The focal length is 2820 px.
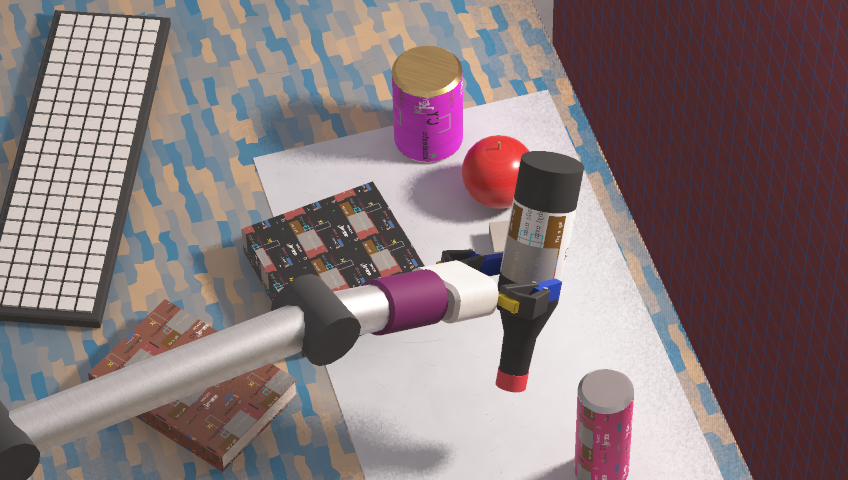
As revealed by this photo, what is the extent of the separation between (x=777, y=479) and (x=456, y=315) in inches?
41.94

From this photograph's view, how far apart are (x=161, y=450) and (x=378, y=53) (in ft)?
1.887

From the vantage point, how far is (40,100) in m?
3.058

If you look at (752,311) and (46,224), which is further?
(752,311)

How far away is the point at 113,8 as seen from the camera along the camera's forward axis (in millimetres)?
3167

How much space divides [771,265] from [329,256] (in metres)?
0.687

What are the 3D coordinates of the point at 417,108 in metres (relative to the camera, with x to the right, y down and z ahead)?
(-0.007, -0.137, 2.941)

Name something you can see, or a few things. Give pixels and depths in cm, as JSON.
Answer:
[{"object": "bottle", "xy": [535, 250], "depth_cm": 264.4}]

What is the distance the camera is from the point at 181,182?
299.8cm

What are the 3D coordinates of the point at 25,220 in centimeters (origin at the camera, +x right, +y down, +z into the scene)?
(-41.6, -2.0, 294.6)

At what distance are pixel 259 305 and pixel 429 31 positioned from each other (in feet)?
1.396

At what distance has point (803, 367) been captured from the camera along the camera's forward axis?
10.869 feet

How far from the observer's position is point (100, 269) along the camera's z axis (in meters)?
2.903

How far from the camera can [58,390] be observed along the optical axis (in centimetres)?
282.2

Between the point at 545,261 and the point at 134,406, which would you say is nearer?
the point at 134,406

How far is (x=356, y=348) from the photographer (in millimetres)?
2849

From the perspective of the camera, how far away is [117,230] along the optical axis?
9.638 ft

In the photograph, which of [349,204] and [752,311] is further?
[752,311]
